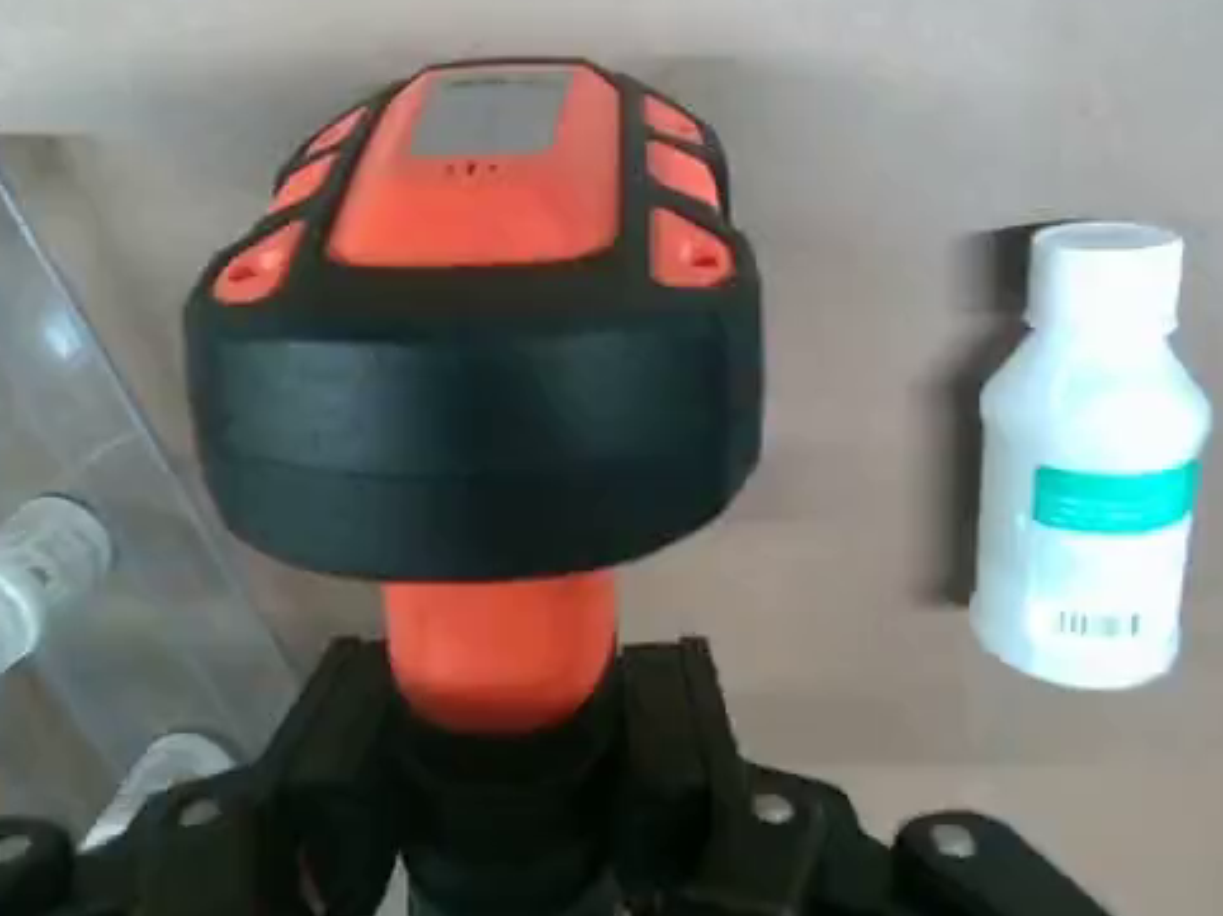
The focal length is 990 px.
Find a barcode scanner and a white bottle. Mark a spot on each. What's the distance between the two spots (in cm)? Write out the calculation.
Barcode scanner: pixel (478, 333), depth ≈ 8.1 cm
White bottle: pixel (1092, 450), depth ≈ 20.2 cm
Gap in the image plane ≈ 11.6 cm
Depth gap = 20.2 − 8.1 = 12.1 cm
Total distance = √(gap in the image plane² + depth gap²) = √(11.6² + 12.1²) = 16.8 cm
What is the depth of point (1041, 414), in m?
0.207
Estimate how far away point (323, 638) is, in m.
0.286
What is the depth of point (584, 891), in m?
0.122
